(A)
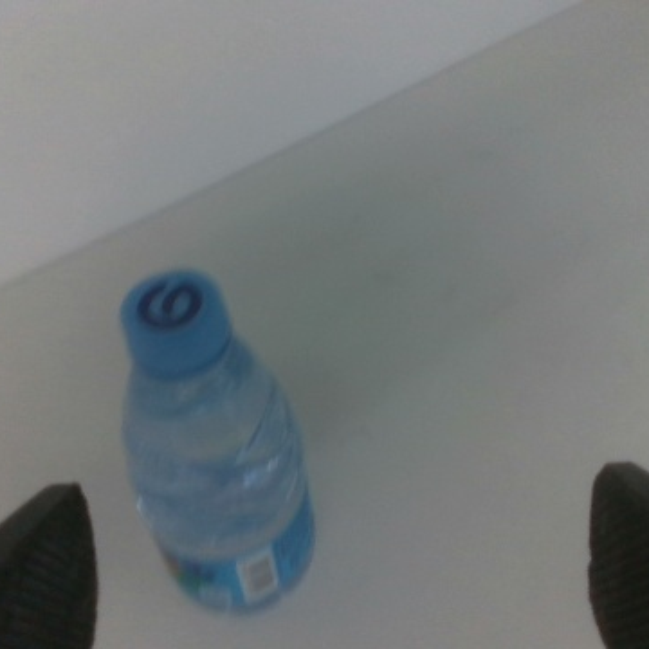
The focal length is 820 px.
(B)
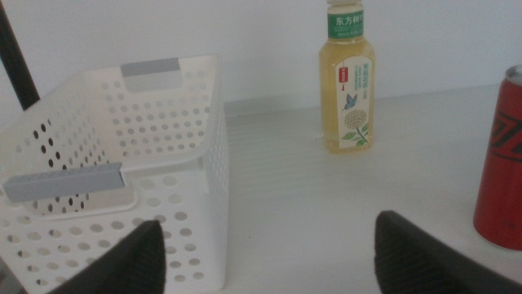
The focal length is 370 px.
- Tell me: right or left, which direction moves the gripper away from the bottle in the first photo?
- Right
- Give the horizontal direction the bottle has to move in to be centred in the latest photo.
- Left
